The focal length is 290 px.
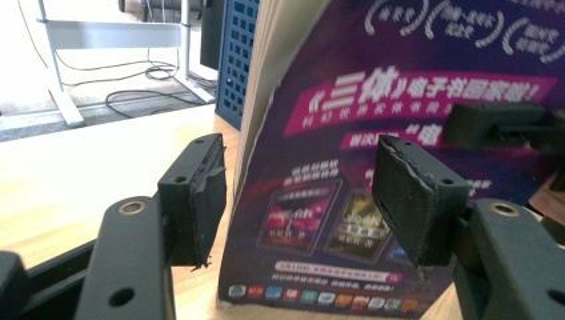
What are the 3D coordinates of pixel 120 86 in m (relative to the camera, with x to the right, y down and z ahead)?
(-0.984, -0.451, 1.747)

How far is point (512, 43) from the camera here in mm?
126

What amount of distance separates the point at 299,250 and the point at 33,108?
5.691 ft

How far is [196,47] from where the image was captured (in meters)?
2.48

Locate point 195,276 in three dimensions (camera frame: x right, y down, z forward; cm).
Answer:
(-7.6, 10.2, 25.1)

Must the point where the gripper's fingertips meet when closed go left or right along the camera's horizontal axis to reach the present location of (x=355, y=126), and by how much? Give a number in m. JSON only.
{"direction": "right", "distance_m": 0.030}

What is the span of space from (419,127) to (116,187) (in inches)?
12.10

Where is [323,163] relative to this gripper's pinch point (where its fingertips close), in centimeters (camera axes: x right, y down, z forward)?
(1.6, 0.6, 3.9)

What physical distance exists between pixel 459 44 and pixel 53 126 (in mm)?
1643

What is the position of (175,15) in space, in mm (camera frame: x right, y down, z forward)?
(-966, -1304, 2589)

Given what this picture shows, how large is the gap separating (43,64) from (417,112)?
7.530ft

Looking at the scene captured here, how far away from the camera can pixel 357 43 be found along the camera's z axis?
116 millimetres

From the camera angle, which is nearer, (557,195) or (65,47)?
(557,195)

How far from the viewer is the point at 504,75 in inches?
5.27

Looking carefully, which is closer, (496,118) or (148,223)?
(148,223)

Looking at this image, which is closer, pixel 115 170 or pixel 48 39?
pixel 115 170

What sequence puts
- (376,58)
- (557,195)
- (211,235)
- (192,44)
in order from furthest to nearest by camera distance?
(192,44), (557,195), (376,58), (211,235)

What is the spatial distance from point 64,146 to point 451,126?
0.41 meters

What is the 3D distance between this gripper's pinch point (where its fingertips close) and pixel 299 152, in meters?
0.03

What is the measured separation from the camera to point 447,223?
75 mm

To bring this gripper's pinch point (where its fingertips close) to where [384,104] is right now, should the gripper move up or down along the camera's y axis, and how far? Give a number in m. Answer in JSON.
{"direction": "up", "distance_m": 0.021}

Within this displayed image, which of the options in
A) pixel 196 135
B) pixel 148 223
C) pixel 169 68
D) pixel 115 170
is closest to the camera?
pixel 148 223

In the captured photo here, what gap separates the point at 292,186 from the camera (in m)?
0.15

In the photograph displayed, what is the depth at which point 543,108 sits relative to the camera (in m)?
0.14

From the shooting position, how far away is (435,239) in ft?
0.25

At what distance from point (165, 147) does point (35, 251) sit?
184 millimetres

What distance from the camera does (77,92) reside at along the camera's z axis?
158.8 centimetres
